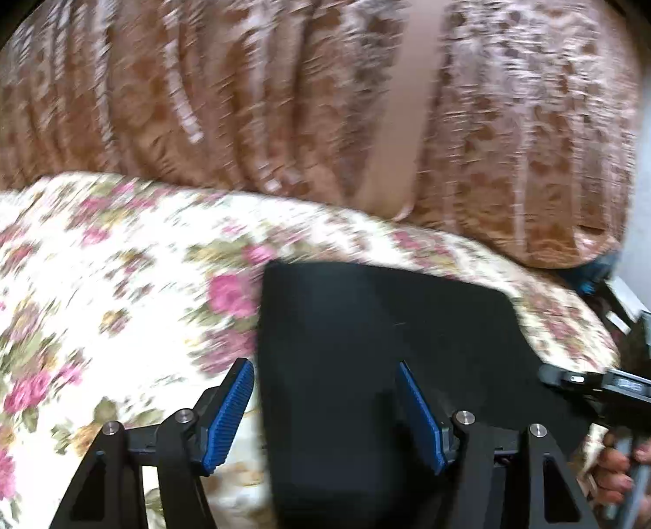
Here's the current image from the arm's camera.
Question: Which of the surface at x=250, y=471 and the surface at x=392, y=114 is at the greater distance from the camera?
A: the surface at x=250, y=471 B: the surface at x=392, y=114
Answer: B

Question: I'd like the distance from the camera to the surface at x=242, y=236.
A: 685 mm B: 333 mm
Answer: B

Question: Compare the depth of the surface at x=355, y=75 and the surface at x=373, y=215. Which is farther?
A: the surface at x=373, y=215 B: the surface at x=355, y=75
Answer: A

Question: Where along the depth axis is the surface at x=260, y=175, counting from the camera?
A: 957 mm B: 291 mm C: 528 mm
Answer: C

